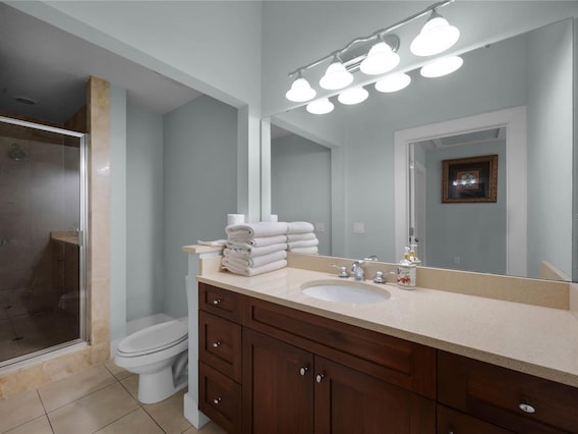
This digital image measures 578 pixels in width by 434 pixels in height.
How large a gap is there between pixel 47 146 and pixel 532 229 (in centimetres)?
332

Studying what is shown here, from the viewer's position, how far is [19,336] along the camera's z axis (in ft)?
6.80

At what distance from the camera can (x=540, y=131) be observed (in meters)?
1.05

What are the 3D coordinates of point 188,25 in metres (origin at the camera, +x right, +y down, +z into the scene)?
(-0.59, -1.13, 1.53)

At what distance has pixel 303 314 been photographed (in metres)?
1.03

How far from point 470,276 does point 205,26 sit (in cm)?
203

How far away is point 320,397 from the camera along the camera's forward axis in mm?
988

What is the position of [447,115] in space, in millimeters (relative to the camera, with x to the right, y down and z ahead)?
(761, -487, 1259)

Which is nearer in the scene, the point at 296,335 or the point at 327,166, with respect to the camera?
the point at 296,335

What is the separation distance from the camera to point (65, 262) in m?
2.31

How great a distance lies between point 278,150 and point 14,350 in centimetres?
252

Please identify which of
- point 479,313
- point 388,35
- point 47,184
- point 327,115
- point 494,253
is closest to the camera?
point 479,313

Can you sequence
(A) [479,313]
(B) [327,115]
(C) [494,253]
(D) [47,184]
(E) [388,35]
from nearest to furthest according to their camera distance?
1. (A) [479,313]
2. (C) [494,253]
3. (E) [388,35]
4. (B) [327,115]
5. (D) [47,184]

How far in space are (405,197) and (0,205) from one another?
283cm

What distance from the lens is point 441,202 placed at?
4.24 ft

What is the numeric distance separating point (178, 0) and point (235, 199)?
143cm

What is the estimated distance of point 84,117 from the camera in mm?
2554

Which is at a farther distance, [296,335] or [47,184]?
[47,184]

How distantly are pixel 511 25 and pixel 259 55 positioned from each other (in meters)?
1.52

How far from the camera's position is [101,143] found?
229 cm

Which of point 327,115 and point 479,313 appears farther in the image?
point 327,115

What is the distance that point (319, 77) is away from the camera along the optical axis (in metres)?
1.68

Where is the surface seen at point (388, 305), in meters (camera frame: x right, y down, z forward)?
(0.39, 0.35, 1.04)
